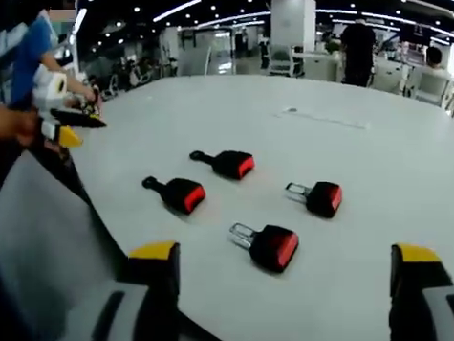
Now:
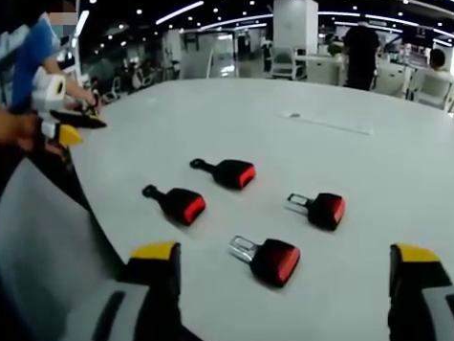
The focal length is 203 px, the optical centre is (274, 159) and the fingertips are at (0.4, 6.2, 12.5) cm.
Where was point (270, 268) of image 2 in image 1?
[269, 254]
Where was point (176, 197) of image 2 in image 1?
[176, 187]
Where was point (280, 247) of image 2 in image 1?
[279, 233]
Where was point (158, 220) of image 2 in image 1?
[158, 210]
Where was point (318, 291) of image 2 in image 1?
[317, 277]
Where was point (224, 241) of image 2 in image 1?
[223, 229]
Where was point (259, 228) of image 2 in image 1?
[258, 215]
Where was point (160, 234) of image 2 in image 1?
[160, 223]
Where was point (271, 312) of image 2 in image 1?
[271, 297]
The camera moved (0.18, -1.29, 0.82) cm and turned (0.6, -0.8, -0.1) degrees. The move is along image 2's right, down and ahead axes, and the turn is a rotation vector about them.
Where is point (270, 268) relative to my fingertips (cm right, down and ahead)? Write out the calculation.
In image 1: (269, 254)
Lens distortion: too large to triangulate
Depth ≈ 20.1 cm
Right of the camera ≈ -0.5 cm
Down from the camera ≈ 12.1 cm
From the fingertips = (right, down, depth) - fingertips = (-0.5, 12.1, 20.1) - (0.4, 6.2, 12.5) = (-0.9, 5.9, 7.6) cm
Between the fingers? no
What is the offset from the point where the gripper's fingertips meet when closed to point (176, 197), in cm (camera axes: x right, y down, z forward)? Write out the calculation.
In image 1: (176, 187)
Lens distortion: too large to triangulate
Depth ≈ 29.0 cm
Right of the camera ≈ -15.6 cm
Down from the camera ≈ 6.1 cm
From the fingertips = (right, down, depth) - fingertips = (-15.6, 6.1, 29.0) - (0.4, 6.2, 12.5) = (-16.0, -0.1, 16.5) cm
Between the fingers? no
